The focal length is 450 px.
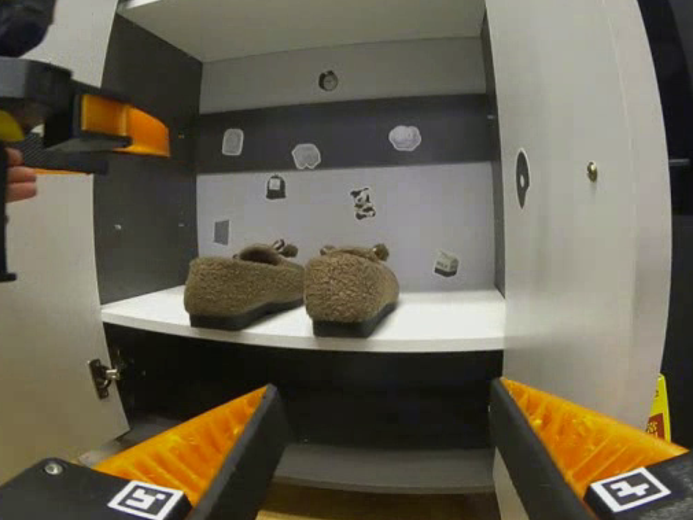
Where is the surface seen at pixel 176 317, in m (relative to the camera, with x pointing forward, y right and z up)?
(0.456, -0.187, -0.078)

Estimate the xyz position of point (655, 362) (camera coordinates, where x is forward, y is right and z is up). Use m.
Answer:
(0.114, 0.098, -0.044)

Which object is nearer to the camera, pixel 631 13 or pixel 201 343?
pixel 631 13

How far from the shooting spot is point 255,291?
1.456 ft

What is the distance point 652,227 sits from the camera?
10.8 cm

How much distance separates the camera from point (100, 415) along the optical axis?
0.438m

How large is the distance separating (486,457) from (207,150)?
2.131 ft

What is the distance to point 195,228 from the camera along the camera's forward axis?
694 mm

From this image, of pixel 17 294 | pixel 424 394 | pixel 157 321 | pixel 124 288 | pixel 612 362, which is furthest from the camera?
pixel 424 394

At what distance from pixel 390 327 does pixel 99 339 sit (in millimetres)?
337

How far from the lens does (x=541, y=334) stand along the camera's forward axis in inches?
9.21

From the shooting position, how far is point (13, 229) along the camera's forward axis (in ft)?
1.067

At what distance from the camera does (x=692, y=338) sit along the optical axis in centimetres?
64.5

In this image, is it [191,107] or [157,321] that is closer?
[157,321]

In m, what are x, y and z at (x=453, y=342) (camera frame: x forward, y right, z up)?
(0.376, 0.093, -0.086)

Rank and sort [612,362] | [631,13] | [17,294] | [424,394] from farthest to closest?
[424,394], [17,294], [612,362], [631,13]

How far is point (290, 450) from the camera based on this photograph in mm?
478

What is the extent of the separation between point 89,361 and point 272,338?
234mm

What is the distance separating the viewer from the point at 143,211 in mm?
553

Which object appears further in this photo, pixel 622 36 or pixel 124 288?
pixel 124 288

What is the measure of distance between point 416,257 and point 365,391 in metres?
0.248

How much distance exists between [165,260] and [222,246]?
0.365ft

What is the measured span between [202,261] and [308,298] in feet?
0.372
